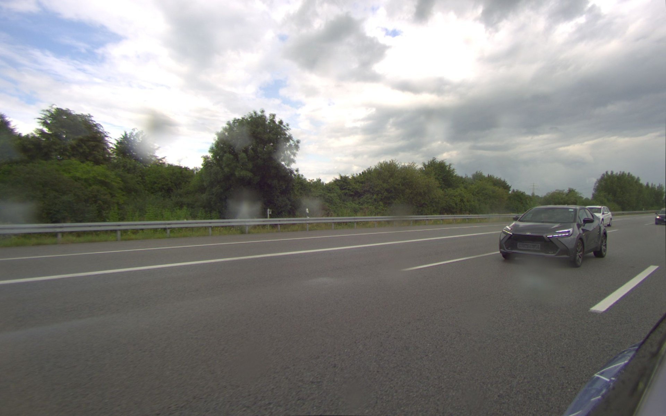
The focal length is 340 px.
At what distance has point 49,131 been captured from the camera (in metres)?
29.6

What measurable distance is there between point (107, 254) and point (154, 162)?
27773 millimetres

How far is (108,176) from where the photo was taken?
26.2m

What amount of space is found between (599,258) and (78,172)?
29.9m

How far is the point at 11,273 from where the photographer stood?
712cm

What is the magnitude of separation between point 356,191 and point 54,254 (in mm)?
34952

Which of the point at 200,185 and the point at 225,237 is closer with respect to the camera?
the point at 225,237

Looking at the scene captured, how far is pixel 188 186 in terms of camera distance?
108 feet

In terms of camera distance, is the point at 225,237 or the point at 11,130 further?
the point at 11,130

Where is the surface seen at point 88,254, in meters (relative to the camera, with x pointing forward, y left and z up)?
(9.69, 6.76, -1.38)

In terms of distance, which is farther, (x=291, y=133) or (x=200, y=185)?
(x=200, y=185)

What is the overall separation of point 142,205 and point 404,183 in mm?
28962

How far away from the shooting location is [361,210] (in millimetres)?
39067

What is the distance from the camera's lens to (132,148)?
4055 centimetres

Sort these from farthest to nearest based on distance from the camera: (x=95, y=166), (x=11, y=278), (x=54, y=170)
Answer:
(x=95, y=166) > (x=54, y=170) > (x=11, y=278)

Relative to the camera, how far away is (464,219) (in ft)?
104

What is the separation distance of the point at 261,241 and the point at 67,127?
27.7m

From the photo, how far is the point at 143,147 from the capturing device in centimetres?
4006

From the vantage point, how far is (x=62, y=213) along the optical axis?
68.3ft

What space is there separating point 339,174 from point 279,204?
14966 millimetres

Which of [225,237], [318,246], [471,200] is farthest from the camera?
[471,200]

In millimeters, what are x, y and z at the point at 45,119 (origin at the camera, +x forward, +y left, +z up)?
(30359, 24903, 7221)

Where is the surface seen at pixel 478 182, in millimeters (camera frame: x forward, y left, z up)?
(62890, -27399, 3856)
